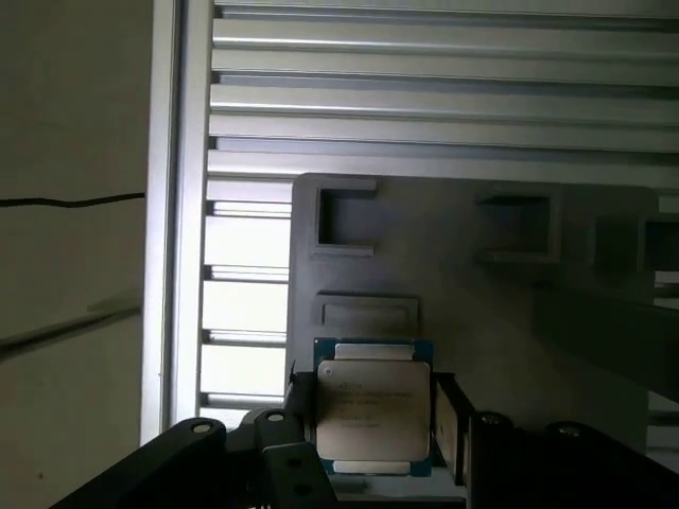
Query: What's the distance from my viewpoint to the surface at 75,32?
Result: 42.3 inches.
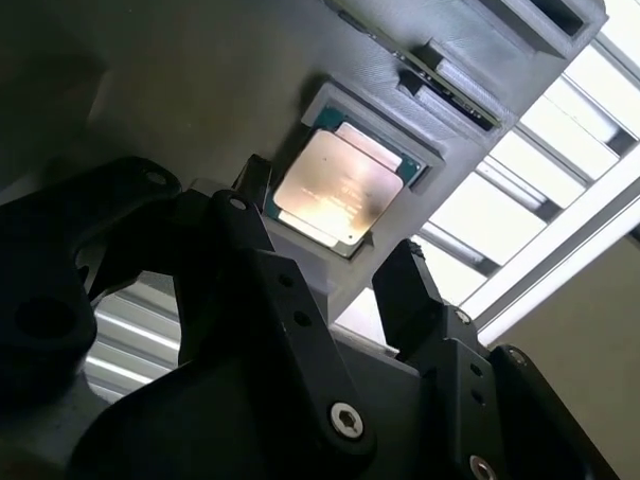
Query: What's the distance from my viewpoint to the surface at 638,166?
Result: 7.3 inches.
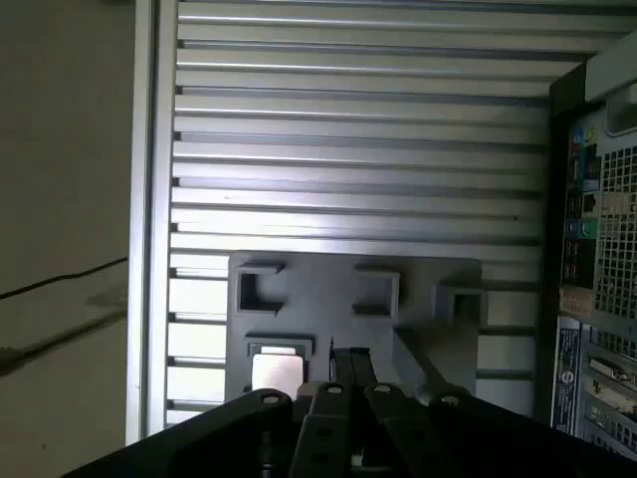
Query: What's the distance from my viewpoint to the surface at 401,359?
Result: 11.8 inches.
